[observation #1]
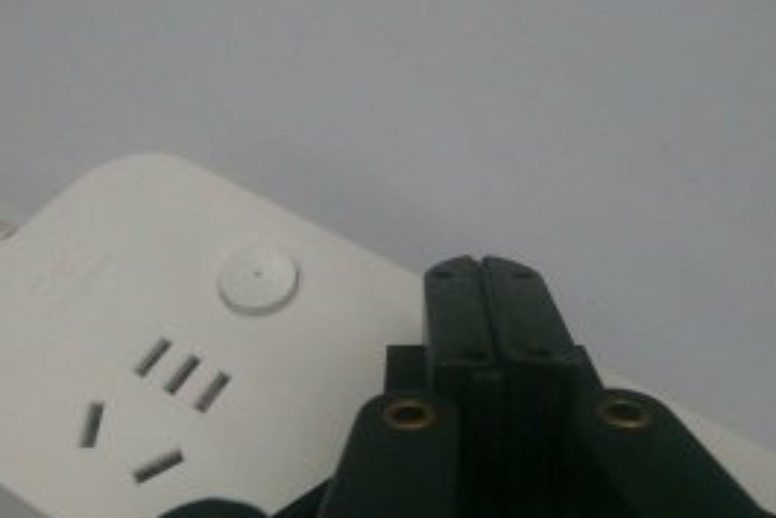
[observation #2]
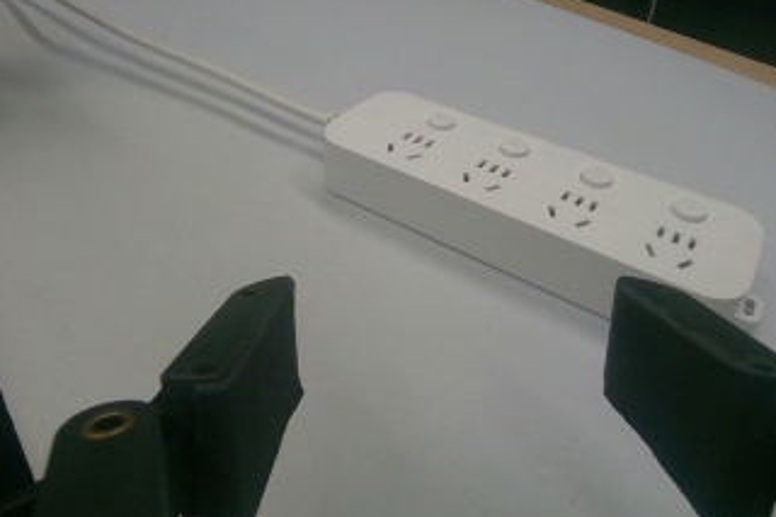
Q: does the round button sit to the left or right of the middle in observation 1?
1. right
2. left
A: 2.
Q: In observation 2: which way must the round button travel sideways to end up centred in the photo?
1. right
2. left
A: 2.
